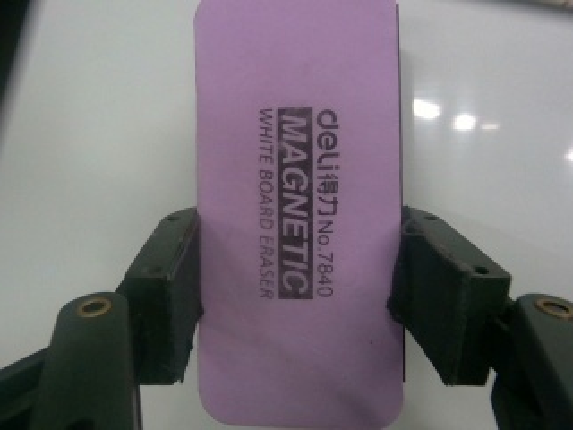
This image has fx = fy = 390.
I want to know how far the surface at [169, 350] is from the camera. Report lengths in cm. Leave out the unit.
6.9
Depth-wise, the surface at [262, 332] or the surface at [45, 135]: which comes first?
surface at [262, 332]
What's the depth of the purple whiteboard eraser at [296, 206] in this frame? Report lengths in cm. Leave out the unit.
9.2
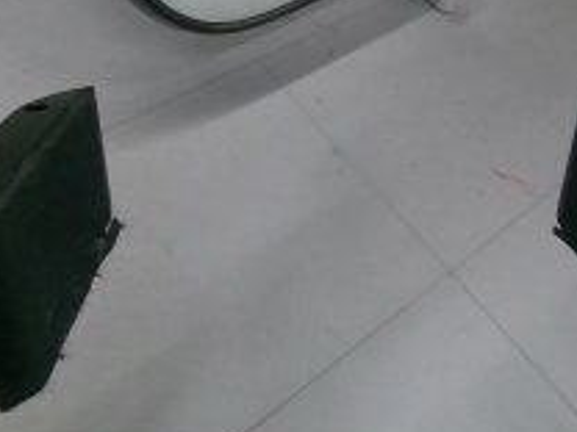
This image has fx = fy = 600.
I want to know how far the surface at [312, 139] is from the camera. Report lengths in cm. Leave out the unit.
18.4
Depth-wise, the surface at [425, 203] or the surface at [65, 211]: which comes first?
surface at [65, 211]
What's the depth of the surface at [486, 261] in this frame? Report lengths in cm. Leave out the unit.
17.3
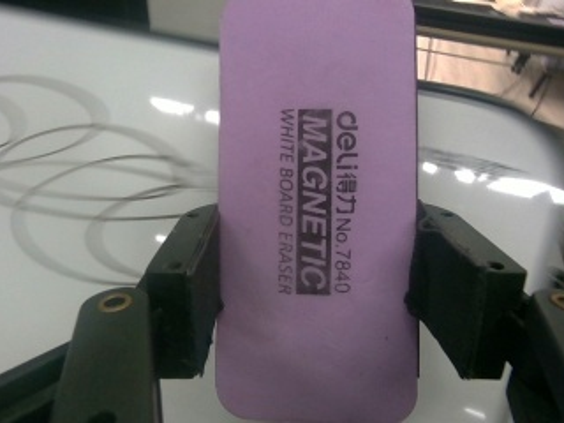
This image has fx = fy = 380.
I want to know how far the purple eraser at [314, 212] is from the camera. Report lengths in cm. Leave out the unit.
9.1
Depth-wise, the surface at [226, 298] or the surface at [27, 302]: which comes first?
surface at [226, 298]
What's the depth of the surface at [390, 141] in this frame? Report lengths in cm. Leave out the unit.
8.9
